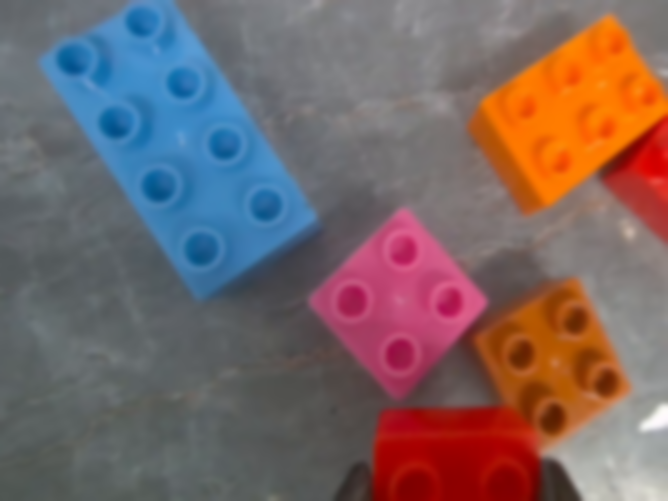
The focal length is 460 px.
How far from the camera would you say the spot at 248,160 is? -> 115 millimeters.
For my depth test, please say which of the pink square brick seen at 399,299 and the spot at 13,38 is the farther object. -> The spot at 13,38.
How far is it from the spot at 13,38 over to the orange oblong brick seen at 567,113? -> 148 millimeters.
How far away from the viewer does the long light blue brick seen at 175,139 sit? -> 117 millimeters.
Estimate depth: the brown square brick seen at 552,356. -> 106 millimeters.
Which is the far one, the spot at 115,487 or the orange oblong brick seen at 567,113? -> The spot at 115,487.
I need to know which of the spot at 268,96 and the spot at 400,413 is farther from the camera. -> The spot at 268,96.
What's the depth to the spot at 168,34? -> 117 millimeters.
